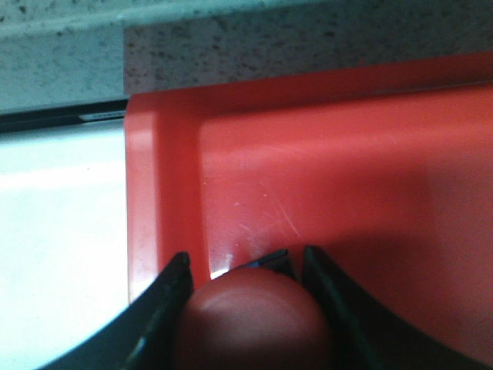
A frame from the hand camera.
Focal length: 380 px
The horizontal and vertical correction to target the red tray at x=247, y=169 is 0.002 meters left and 0.012 meters up.
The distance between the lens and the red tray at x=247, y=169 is 0.177 meters.
